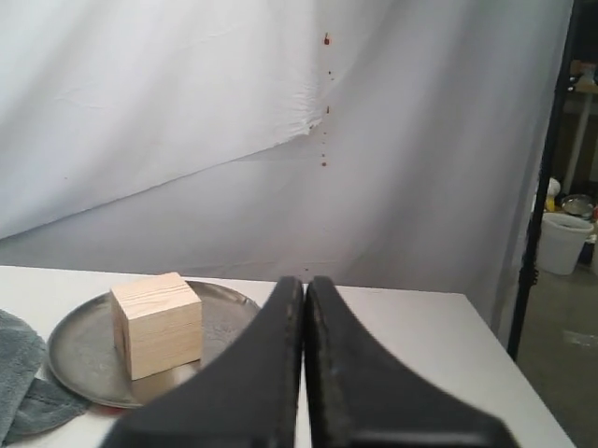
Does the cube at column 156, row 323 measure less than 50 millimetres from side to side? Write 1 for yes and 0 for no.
0
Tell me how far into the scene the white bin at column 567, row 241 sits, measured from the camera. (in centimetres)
274.1 centimetres
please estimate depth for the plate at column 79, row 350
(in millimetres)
549 millimetres
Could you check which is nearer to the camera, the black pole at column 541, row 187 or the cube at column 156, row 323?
The cube
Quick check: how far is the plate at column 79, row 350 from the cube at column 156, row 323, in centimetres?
11.8 centimetres
